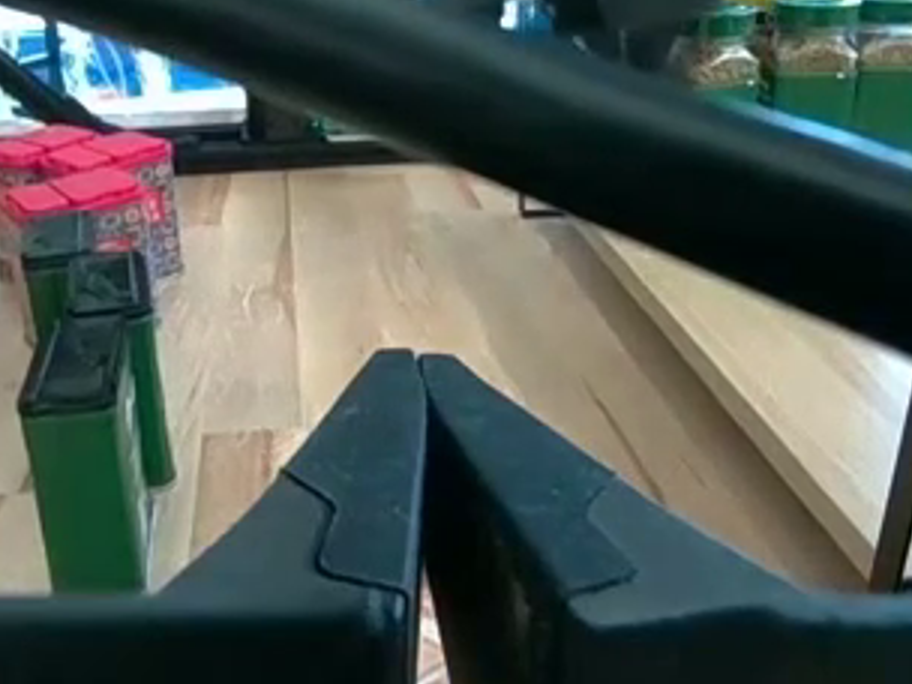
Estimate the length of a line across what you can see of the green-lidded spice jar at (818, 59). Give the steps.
True size ~ 4.4 cm
Endpoints: (770, 56), (857, 63)
Size in pixels = sqrt((857 - 770)**2 + (63 - 56)**2) = 87 px
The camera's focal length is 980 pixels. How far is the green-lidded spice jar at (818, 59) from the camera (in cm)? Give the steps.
Distance = focal length * true size / size in pixels = 980 * 4.4 / 87 = 49.6 cm
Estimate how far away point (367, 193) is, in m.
0.695
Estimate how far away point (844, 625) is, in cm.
3.5
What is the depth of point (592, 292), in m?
0.533
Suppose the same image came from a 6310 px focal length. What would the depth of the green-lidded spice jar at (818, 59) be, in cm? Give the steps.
Distance = focal length * true size / size in pixels = 6310 * 4.4 / 87 = 319.1 cm
